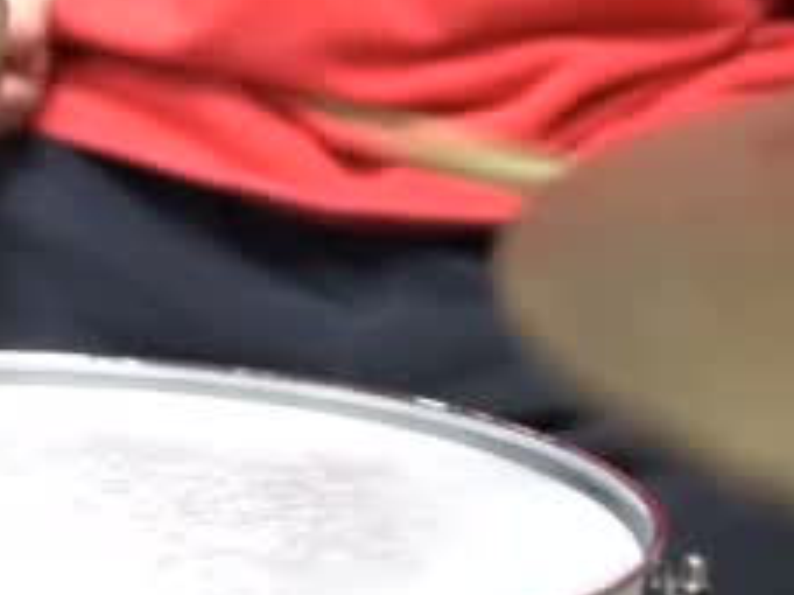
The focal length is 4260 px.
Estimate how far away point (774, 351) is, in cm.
124.3
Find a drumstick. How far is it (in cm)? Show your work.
Pixel: (445, 145)
Opposite edges: (309, 103), (564, 173)
Apparent size = √((564 − 309)² + (173 − 103)²) = 264 px
Real size ≈ 10.2 cm
Distance from the camera = focal length × real size / apparent size = 4260 × 10.2 / 264 = 164.6 cm
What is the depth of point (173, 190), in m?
1.735
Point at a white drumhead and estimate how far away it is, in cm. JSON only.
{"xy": [106, 523], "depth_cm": 145.6}
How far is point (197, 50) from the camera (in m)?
1.729
